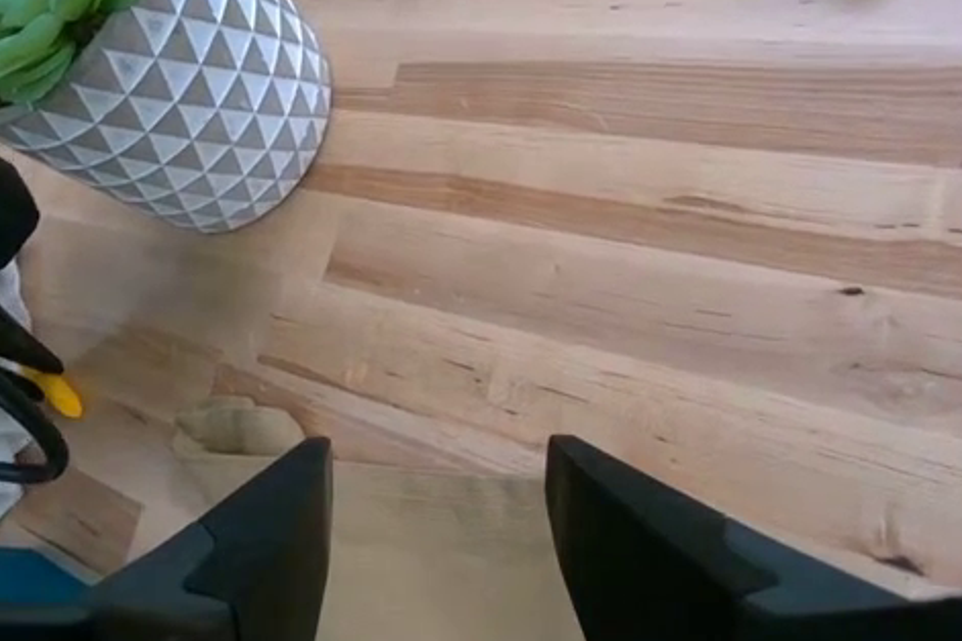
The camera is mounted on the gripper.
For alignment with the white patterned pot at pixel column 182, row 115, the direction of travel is left.
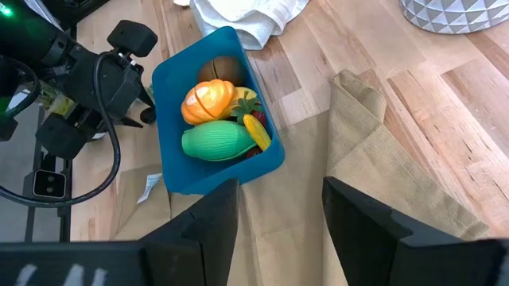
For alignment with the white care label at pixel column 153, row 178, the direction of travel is left.
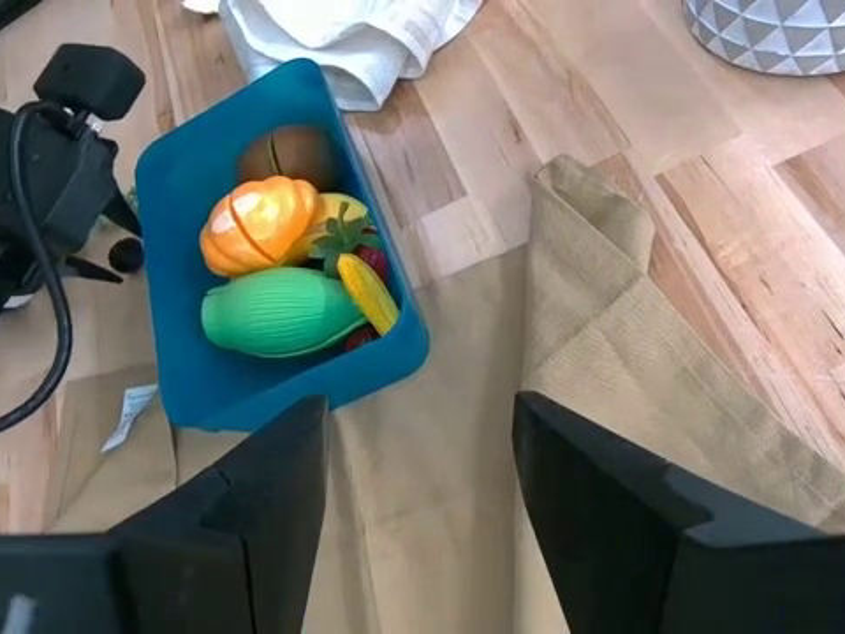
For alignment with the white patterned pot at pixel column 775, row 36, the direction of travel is right.
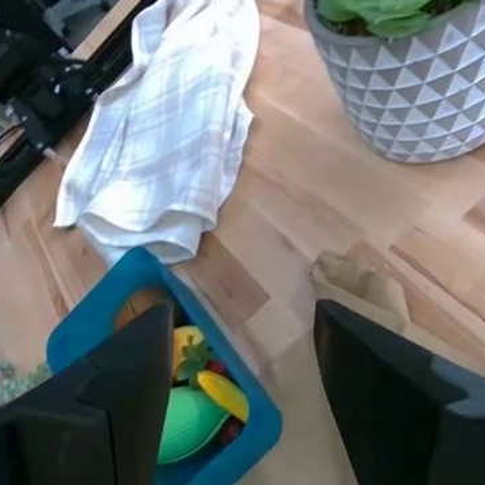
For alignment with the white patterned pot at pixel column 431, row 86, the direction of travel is right.
